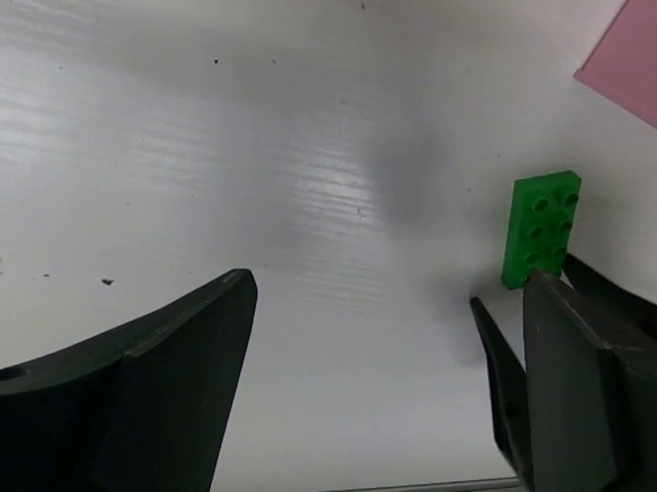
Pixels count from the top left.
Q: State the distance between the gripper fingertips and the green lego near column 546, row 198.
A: Approximately 12.7 cm.
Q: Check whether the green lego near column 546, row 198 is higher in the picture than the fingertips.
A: Yes.
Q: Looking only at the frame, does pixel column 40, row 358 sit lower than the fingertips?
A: Yes.
